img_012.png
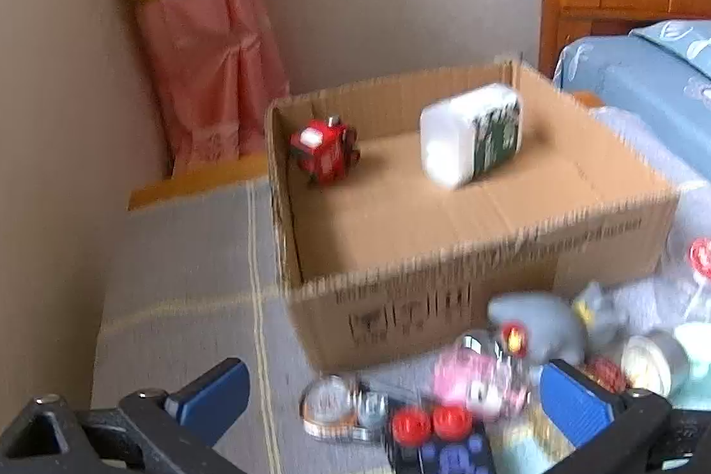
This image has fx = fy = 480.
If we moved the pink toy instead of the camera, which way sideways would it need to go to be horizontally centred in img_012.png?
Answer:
Left.
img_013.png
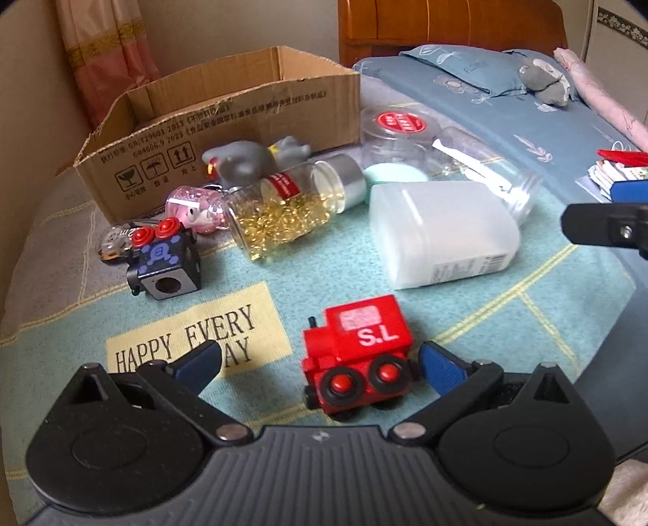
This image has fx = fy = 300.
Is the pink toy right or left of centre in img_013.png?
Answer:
Left.
